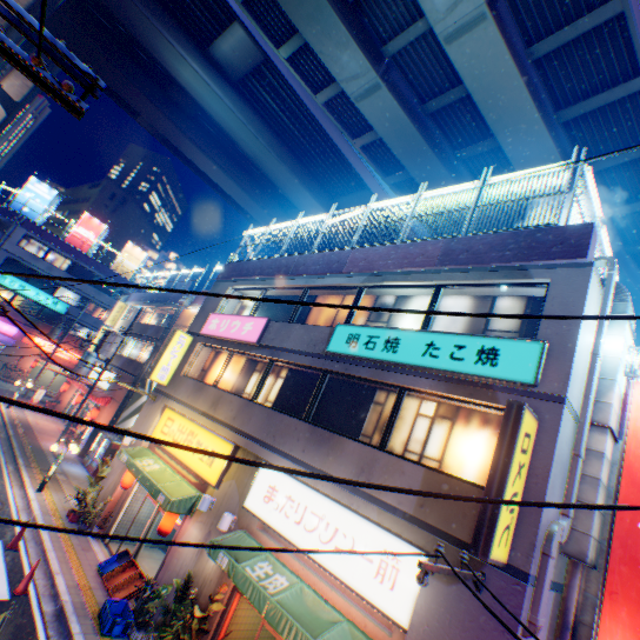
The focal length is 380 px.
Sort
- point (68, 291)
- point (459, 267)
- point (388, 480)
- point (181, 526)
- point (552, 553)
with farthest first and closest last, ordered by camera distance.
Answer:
point (68, 291) → point (181, 526) → point (459, 267) → point (388, 480) → point (552, 553)

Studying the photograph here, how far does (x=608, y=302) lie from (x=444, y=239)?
4.21 m

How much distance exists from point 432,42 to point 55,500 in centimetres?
2622

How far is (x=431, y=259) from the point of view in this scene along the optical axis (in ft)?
34.8

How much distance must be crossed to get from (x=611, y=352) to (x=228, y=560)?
968 centimetres

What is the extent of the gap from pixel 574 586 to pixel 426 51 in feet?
67.6

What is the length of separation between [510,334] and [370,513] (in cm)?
510

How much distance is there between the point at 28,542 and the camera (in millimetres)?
12552

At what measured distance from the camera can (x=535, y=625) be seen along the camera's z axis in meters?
5.70

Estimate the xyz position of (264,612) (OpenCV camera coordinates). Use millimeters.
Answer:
(-1126, 5909, 7642)

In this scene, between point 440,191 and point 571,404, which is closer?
point 571,404

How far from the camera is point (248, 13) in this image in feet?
64.4

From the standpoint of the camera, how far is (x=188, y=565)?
36.1 ft

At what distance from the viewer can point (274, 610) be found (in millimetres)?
7507

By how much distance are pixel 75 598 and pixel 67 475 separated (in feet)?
36.3

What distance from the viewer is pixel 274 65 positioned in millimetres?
23151

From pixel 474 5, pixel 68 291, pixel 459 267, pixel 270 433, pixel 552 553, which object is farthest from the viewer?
pixel 68 291

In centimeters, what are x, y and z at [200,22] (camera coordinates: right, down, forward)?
(-722, -1799, 2277)

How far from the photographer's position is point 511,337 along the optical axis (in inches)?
312

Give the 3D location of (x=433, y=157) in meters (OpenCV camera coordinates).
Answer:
(6.39, -9.17, 21.08)

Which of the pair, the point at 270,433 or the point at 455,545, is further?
the point at 270,433

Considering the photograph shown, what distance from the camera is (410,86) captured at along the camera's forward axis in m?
19.6

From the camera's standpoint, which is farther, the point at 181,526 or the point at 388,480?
the point at 181,526
